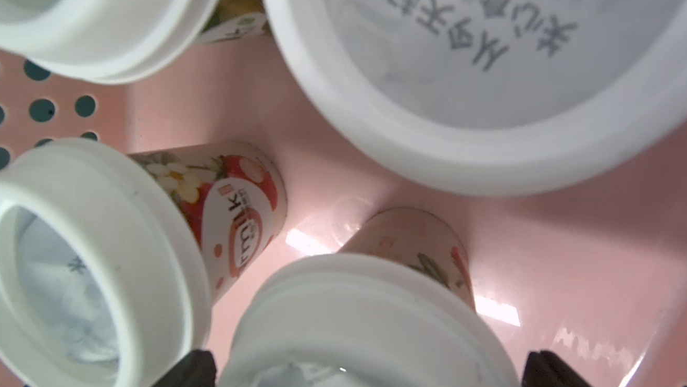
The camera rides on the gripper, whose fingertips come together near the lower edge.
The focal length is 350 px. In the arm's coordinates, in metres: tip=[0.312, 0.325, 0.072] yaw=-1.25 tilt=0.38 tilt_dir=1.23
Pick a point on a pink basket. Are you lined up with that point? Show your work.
Pink basket: at (621, 268)
Spot straight below the gripper: (361, 374)
Gap right in the picture ≈ 0.076 m
Gap up in the picture ≈ 0.014 m
Picture right, in the arm's axes = (cos(yaw), sin(yaw)) = (cos(-1.25), sin(-1.25)) = (0.315, -0.949)
Picture up, in the arm's axes = (-sin(yaw), cos(yaw)) = (0.949, 0.315)
Move = gap right × picture right + gap up × picture up = 0.076 × (0.315, -0.949) + 0.014 × (0.949, 0.315) = (0.037, -0.068) m
New position = tip + move = (0.312, 0.325) + (0.037, -0.068) = (0.349, 0.257) m
Length of the move = √(0.037² + (-0.068)²) = 0.077 m
Lined up (within 0.02 m)? 0.077 ≥ 0.02, so no
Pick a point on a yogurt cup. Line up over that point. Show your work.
Yogurt cup: at (103, 244)
Spot straight below the gripper: (361, 374)
Gap right in the picture ≈ -0.054 m
Gap up in the picture ≈ 0.038 m
Picture right, in the arm's axes = (cos(yaw), sin(yaw)) = (cos(-1.25), sin(-1.25)) = (0.315, -0.949)
Picture up, in the arm's axes = (-sin(yaw), cos(yaw)) = (0.949, 0.315)
Move = gap right × picture right + gap up × picture up = -0.054 × (0.315, -0.949) + 0.038 × (0.949, 0.315) = (0.019, 0.063) m
New position = tip + move = (0.312, 0.325) + (0.019, 0.063) = (0.331, 0.388) m
Length of the move = √(0.019² + 0.063²) = 0.066 m
Lined up already (within 0.02 m)? 0.066 ≥ 0.02, so no
